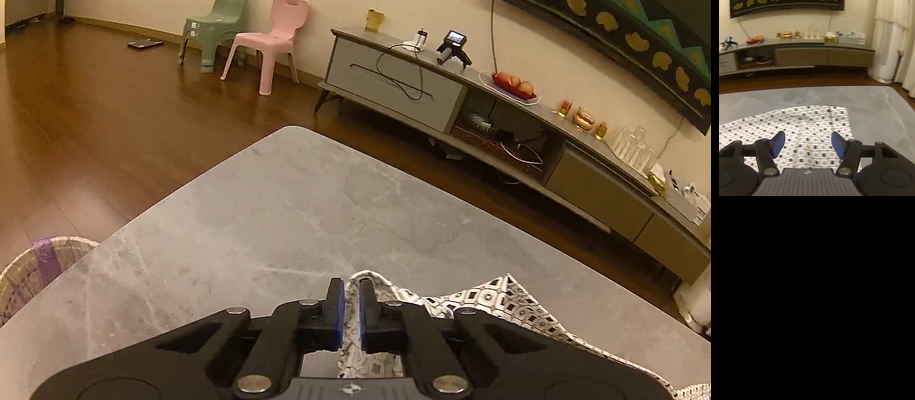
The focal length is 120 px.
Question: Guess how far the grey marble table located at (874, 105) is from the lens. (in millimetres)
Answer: around 306 mm

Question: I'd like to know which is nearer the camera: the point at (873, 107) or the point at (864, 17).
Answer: the point at (873, 107)

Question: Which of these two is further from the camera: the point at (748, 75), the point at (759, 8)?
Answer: the point at (748, 75)

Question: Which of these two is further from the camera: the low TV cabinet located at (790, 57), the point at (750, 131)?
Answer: the low TV cabinet located at (790, 57)

